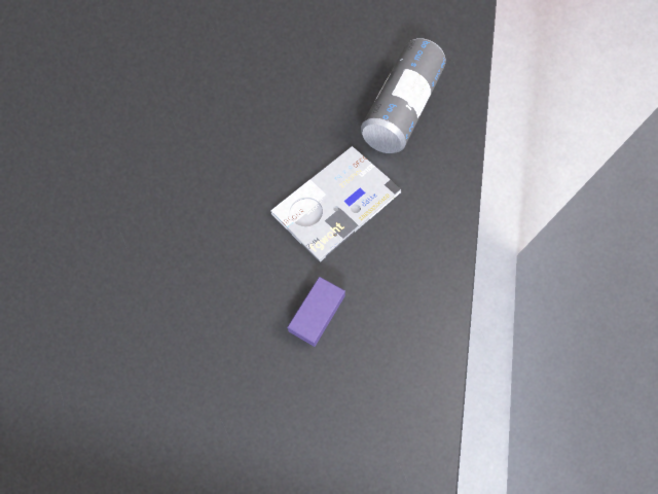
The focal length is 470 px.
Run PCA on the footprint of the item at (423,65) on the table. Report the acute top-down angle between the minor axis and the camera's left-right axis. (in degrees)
27°

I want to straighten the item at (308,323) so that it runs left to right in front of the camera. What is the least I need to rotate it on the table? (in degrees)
60°

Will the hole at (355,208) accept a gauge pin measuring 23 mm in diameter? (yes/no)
No

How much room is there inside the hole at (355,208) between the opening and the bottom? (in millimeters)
4 mm

